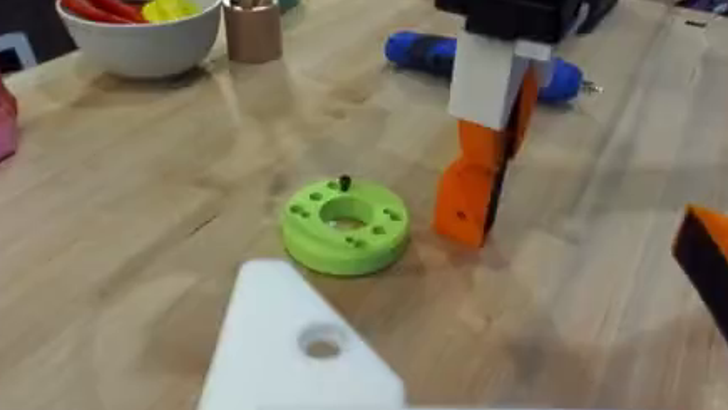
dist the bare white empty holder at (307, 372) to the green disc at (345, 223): 0.314 m
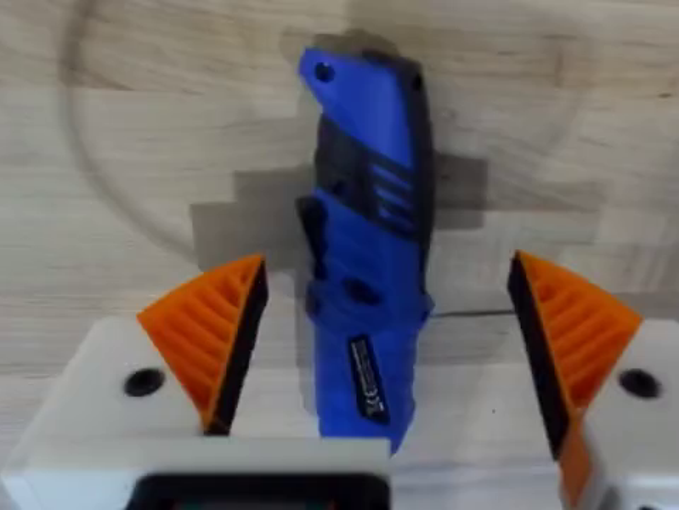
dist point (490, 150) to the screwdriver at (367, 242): 0.074 m
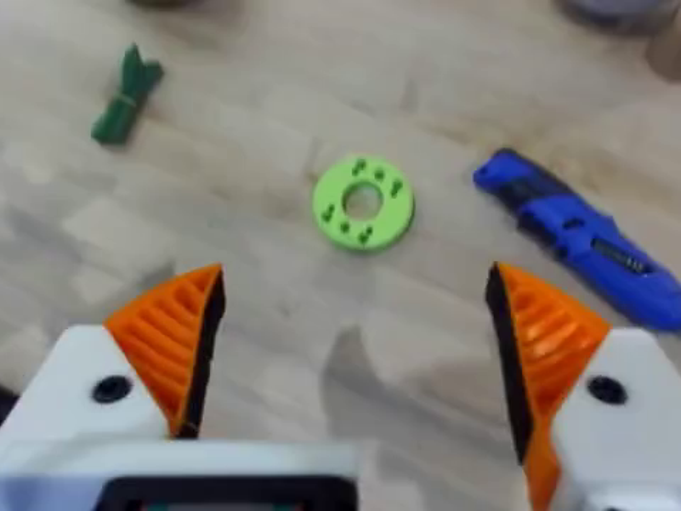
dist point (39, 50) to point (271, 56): 0.254 m
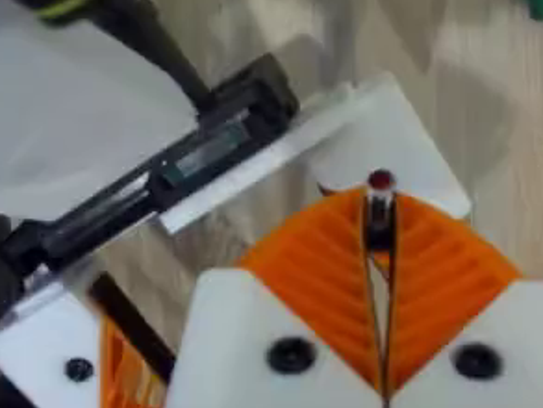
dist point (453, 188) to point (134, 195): 0.103 m
